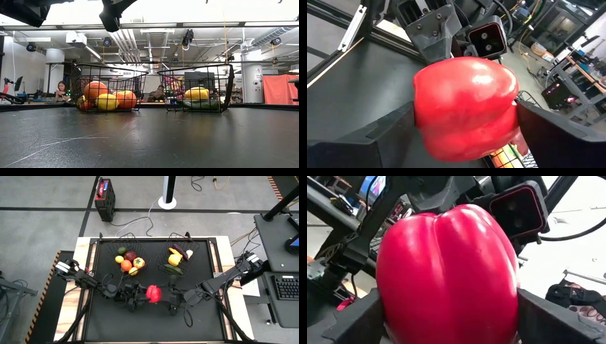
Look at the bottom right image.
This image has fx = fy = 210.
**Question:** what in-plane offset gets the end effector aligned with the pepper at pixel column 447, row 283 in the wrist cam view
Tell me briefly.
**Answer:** Shift 3 mm left and 17 mm up.

